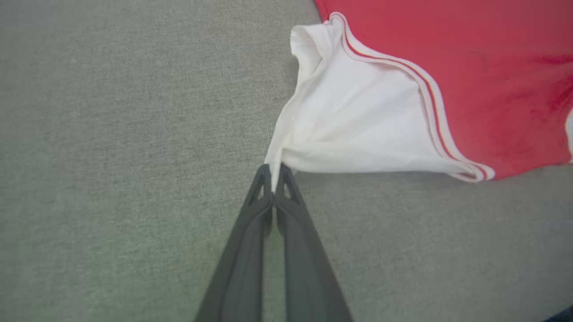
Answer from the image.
**What depth does the camera see point (428, 62) at?
A) 17 centimeters
B) 8 centimeters**
A)

**Verify: point (218, 235) has smaller depth from the camera than point (321, 31).
A) Yes
B) No**
A)

**dist point (187, 225) to point (321, 31)?
A) 43 centimeters
B) 26 centimeters
C) 15 centimeters**
C)

**What's the distance to point (307, 118) from the camera position?
A) 13 centimeters
B) 6 centimeters
C) 27 centimeters**
A)

